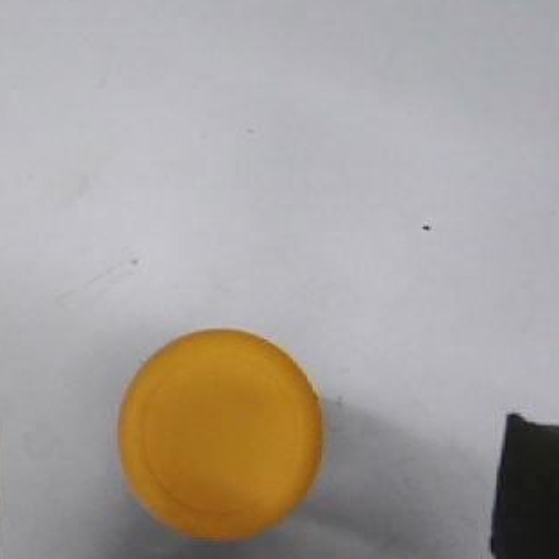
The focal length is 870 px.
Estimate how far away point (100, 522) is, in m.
0.233
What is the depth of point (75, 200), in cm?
24.8
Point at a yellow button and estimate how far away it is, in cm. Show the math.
Pixel: (220, 420)
Edges: (221, 329), (221, 538)
Span in the image = 538 − 329 = 209 px
True span ≈ 3.8 cm
Distance from the camera = focal length × true span / span in the image = 870 × 3.8 / 209 = 15.8 cm
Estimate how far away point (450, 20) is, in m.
0.261
